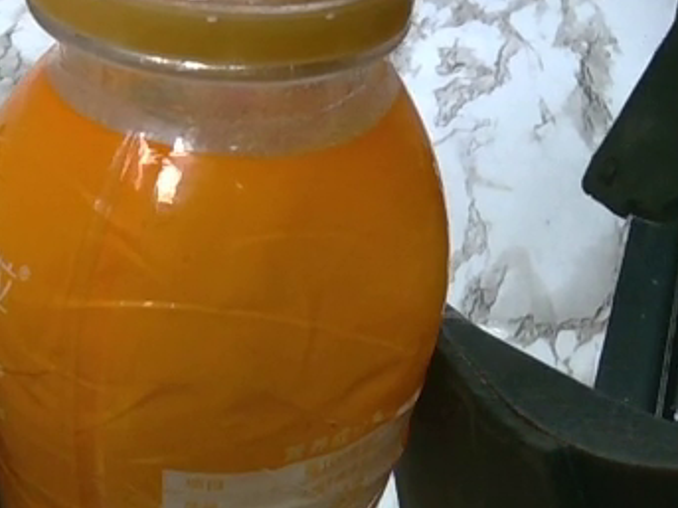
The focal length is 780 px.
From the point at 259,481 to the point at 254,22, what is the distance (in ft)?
0.164

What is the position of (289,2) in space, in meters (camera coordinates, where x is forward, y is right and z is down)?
(0.066, -0.004, -0.022)

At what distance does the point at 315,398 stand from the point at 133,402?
0.019m

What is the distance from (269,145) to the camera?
0.241 feet

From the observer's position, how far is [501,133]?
0.454 m

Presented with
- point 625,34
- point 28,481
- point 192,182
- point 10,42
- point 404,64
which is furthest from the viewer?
point 625,34

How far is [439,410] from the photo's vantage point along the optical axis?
0.105m

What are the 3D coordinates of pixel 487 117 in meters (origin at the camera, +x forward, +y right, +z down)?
(0.458, 0.085, -0.080)

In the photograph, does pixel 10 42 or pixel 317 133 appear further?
pixel 10 42

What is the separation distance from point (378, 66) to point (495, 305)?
0.323 metres

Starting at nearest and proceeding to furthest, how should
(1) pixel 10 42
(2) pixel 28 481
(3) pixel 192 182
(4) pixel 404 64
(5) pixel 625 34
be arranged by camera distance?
(3) pixel 192 182, (2) pixel 28 481, (1) pixel 10 42, (4) pixel 404 64, (5) pixel 625 34

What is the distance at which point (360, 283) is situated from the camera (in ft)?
0.267

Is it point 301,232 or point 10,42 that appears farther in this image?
point 10,42

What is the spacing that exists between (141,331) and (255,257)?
0.013m

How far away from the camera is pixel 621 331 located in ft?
1.337

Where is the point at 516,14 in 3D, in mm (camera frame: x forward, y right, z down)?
(513, 115, -157)

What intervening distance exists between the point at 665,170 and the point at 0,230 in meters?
0.079

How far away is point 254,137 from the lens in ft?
0.238

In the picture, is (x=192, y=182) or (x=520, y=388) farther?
(x=520, y=388)

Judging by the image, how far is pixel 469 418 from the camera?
0.092m

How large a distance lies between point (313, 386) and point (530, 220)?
0.360 metres

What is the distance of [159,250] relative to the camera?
0.072 metres

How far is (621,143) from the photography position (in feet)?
0.352
